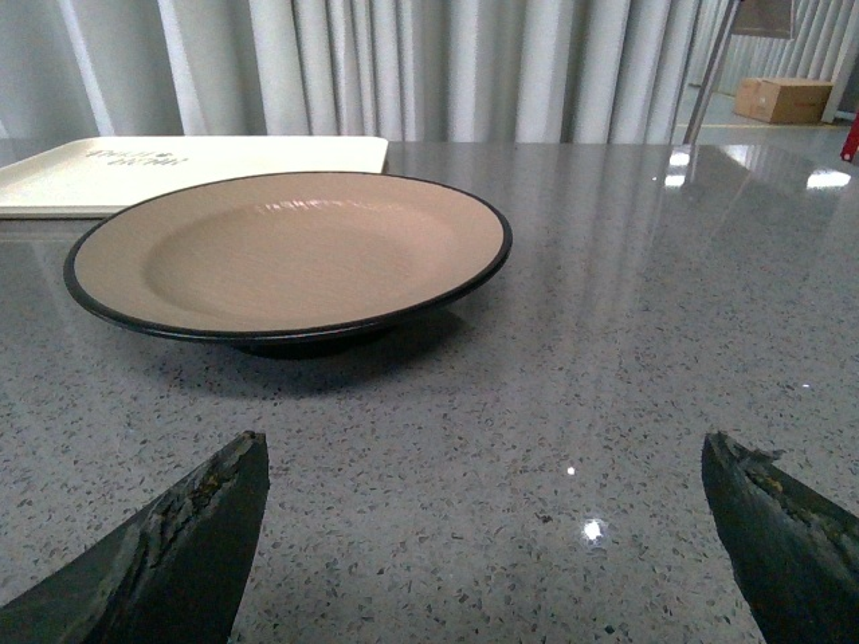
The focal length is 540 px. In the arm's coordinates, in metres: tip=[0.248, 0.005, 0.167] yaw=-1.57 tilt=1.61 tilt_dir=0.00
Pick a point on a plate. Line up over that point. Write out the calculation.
Plate: pixel (289, 247)
Where the gripper would land: below the picture
Error right in the picture ≈ -0.100 m
Error up in the picture ≈ 0.243 m
Picture right, in the arm's axes = (cos(yaw), sin(yaw)) = (cos(-1.57), sin(-1.57)) = (0.001, -1.000)
Picture up, in the arm's axes = (-sin(yaw), cos(yaw)) = (1.000, 0.001)
Move = error right * picture right + error up * picture up = -0.100 * (0.001, -1.000) + 0.243 * (1.000, 0.001) = (0.243, 0.100) m
New position = tip + move = (0.248, 0.005) + (0.243, 0.100) = (0.491, 0.105) m
Length of the move = sqrt(0.243^2 + 0.100^2) = 0.263 m
Lined up before the move (within 0.02 m)? 0.263 >= 0.02, so no
